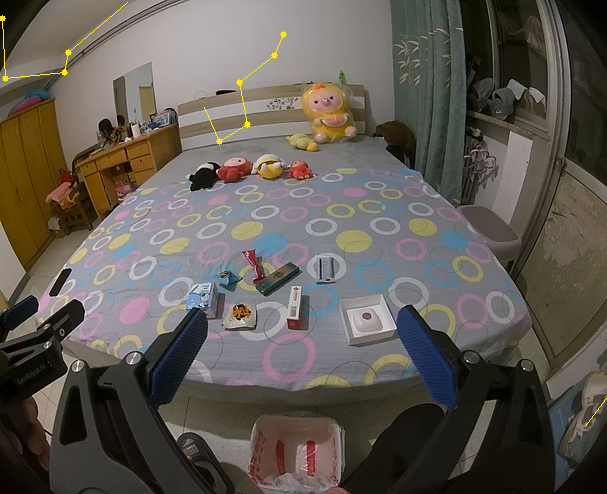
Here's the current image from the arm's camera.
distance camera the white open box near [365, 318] About 0.452 m
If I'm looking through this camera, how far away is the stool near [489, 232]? About 0.783 m
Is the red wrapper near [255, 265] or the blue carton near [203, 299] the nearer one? The blue carton
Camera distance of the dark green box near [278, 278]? About 0.569 m
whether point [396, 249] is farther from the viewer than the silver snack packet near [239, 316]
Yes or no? Yes
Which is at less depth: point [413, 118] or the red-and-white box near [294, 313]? The red-and-white box near [294, 313]
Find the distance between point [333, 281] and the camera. About 0.572 m
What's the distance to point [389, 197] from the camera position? About 0.924 m
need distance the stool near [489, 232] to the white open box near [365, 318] About 0.790 m
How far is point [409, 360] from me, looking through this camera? About 0.386 m
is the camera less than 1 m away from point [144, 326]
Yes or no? Yes
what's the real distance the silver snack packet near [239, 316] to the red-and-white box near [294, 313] About 0.123 m
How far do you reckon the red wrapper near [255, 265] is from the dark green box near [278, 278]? About 0.073 m
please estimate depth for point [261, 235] About 0.746 m
